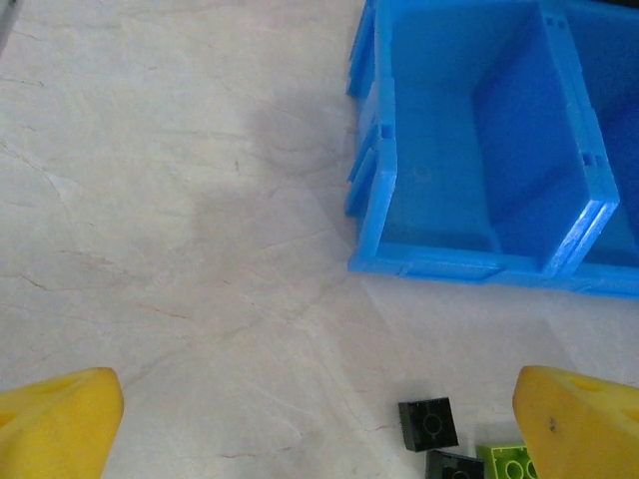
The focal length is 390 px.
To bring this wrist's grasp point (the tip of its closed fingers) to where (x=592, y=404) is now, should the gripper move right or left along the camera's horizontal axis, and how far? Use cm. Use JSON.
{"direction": "right", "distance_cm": 4.9}

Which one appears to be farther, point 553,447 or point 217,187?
point 217,187

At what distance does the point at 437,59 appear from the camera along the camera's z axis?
383 millimetres

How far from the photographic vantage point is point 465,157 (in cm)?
38.9

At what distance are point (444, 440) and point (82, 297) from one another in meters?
0.280

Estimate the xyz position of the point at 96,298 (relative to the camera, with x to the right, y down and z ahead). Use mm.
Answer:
(-162, 43, 290)

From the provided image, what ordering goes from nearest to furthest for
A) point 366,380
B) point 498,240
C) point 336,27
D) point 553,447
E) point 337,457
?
point 553,447 → point 337,457 → point 366,380 → point 498,240 → point 336,27

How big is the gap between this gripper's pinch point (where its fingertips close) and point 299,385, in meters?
0.209

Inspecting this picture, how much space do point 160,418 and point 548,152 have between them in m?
0.343

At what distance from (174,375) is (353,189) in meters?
0.189

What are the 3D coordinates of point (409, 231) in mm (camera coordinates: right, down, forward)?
(85, -9, 347)

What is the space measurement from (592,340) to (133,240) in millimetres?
397

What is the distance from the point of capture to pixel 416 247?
286mm

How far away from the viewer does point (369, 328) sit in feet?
1.026

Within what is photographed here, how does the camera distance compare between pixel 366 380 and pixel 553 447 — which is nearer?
pixel 553 447

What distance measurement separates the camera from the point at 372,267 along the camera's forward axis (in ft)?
0.961

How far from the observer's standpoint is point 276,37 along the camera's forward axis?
417 millimetres

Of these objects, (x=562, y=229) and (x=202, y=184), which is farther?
(x=202, y=184)

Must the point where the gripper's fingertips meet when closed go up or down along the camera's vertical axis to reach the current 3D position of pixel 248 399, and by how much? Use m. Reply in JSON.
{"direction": "down", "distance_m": 0.079}

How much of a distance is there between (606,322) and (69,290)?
0.449 meters

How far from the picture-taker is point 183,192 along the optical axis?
13.14 inches

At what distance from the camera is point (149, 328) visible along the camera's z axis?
28.8cm

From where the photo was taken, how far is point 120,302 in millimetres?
292

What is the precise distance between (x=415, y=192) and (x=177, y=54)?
0.272 metres

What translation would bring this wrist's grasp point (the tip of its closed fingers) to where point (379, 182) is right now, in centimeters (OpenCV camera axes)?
(4.0, -7.1, 14.8)

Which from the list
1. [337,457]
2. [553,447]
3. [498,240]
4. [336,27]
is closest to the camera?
[553,447]

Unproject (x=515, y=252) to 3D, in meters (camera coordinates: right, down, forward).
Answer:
(0.167, 0.010, 0.323)
